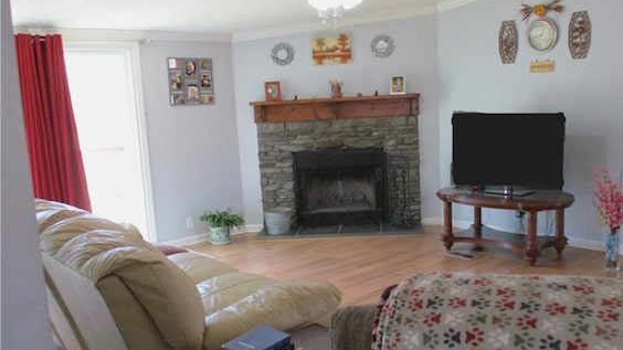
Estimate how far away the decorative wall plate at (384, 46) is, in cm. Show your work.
Opposite edges: (382, 34), (382, 58)
Physical size ≈ 26.4 cm
Size in pixels = 58 - 34 = 24 px
Focal length ≈ 530 px
Distance = focal length · physical size / size in pixels = 530 · 26.4 / 24 = 583.0 cm
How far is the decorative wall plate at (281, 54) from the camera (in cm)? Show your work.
Opposite edges: (270, 54), (295, 54)
Physical size ≈ 27.6 cm
Size in pixels = 295 - 270 = 25 px
Distance = focal length · physical size / size in pixels = 530 · 27.6 / 25 = 585.1 cm
